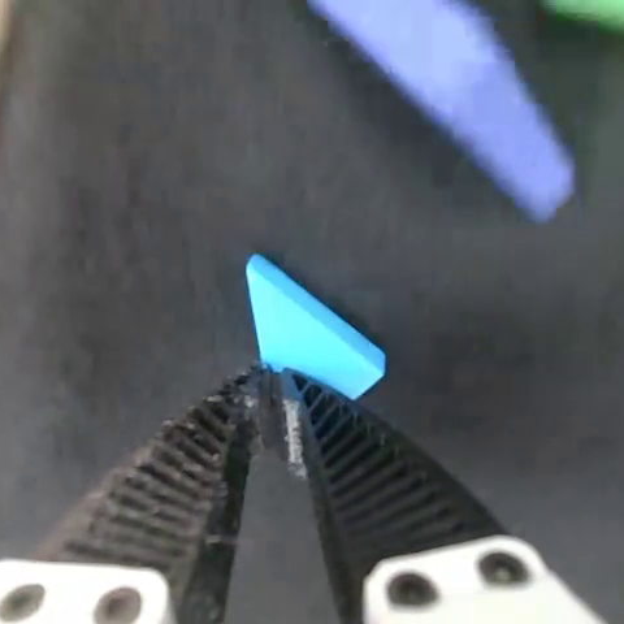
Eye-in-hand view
The real-world length of the small light-blue triangle near (x=308, y=332) comes to approximately 3.2 centimetres.
